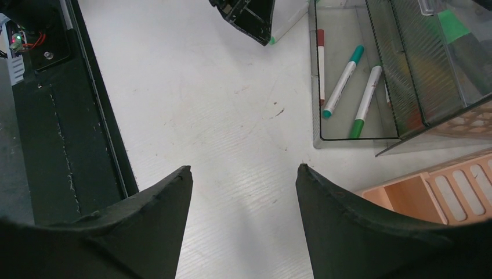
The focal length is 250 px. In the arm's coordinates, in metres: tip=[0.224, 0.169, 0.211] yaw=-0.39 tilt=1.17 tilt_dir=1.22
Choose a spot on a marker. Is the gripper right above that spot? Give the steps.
Marker: pixel (349, 70)
Where the gripper would land: (259, 196)
Error right in the picture ≈ 0.136 m
Error up in the picture ≈ 0.179 m
Picture right, in the arm's axes = (cos(yaw), sin(yaw)) = (cos(-0.39), sin(-0.39)) = (0.925, -0.380)
Picture up, in the arm's axes = (-sin(yaw), cos(yaw)) = (0.380, 0.925)
Move = error right * picture right + error up * picture up = 0.136 * (0.925, -0.380) + 0.179 * (0.380, 0.925) = (0.194, 0.114) m
New position = tip + move = (0.224, 0.169) + (0.194, 0.114) = (0.418, 0.283) m
Distance to move = sqrt(0.194^2 + 0.114^2) = 0.225 m
Lined up (within 0.02 m)? 0.225 >= 0.02, so no
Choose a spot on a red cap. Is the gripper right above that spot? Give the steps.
Red cap: pixel (320, 30)
Where the gripper would land: (259, 196)
Error right in the picture ≈ 0.101 m
Error up in the picture ≈ 0.250 m
Picture right, in the arm's axes = (cos(yaw), sin(yaw)) = (cos(-0.39), sin(-0.39)) = (0.925, -0.380)
Picture up, in the arm's axes = (-sin(yaw), cos(yaw)) = (0.380, 0.925)
Move = error right * picture right + error up * picture up = 0.101 * (0.925, -0.380) + 0.250 * (0.380, 0.925) = (0.188, 0.193) m
New position = tip + move = (0.224, 0.169) + (0.188, 0.193) = (0.412, 0.362) m
Distance to move = sqrt(0.188^2 + 0.193^2) = 0.269 m
Lined up (within 0.02 m)? 0.269 >= 0.02, so no
